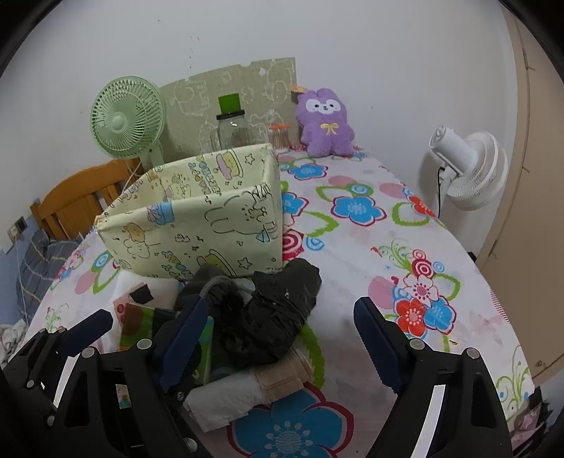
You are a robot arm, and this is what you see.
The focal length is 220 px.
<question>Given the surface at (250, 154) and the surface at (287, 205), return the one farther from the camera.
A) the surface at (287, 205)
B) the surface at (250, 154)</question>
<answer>A) the surface at (287, 205)</answer>
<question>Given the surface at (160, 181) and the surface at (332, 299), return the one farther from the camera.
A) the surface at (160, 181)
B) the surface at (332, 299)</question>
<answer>A) the surface at (160, 181)</answer>
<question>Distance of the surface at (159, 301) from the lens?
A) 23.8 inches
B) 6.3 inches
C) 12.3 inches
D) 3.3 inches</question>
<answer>B) 6.3 inches</answer>
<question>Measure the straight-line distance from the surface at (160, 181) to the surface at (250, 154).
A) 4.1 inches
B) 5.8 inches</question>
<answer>B) 5.8 inches</answer>
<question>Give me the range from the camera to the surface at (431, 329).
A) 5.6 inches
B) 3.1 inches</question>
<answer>A) 5.6 inches</answer>
